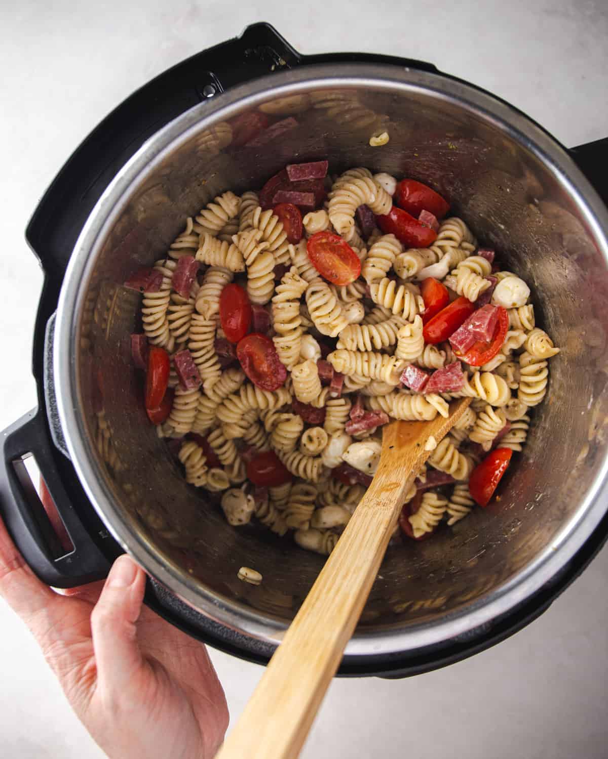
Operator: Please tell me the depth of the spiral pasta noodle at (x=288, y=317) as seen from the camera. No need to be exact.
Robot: The camera is 38 centimeters from the spiral pasta noodle at (x=288, y=317).
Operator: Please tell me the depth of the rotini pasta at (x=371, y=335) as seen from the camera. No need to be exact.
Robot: The camera is 39 centimeters from the rotini pasta at (x=371, y=335).
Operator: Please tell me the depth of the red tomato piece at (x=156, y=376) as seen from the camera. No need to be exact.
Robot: The camera is 38 centimeters from the red tomato piece at (x=156, y=376).
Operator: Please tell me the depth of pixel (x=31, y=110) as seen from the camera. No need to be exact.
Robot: The camera is 46 centimeters from pixel (x=31, y=110).
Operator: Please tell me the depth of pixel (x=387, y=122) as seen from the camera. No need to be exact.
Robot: The camera is 36 centimeters from pixel (x=387, y=122).
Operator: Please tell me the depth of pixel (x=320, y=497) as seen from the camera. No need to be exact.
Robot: The camera is 42 centimeters from pixel (x=320, y=497).
